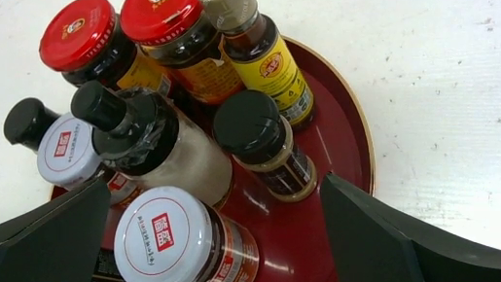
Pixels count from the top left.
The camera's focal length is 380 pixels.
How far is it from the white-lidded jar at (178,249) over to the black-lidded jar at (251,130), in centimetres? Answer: About 7.7 centimetres
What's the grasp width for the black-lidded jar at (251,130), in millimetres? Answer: About 37 millimetres
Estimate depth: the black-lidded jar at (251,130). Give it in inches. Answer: About 8.4 inches
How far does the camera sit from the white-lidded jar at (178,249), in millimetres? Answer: About 212 millimetres
